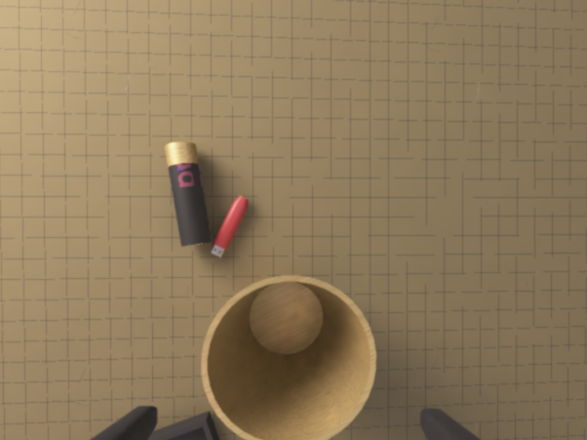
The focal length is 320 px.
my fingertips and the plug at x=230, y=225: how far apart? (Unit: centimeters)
14.7 centimeters
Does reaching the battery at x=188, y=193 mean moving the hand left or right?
left
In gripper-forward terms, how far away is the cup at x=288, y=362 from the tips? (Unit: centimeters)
12.0 centimeters
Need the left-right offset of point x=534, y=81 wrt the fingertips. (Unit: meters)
0.191 meters to the right
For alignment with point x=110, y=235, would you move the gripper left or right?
left
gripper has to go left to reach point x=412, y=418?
no
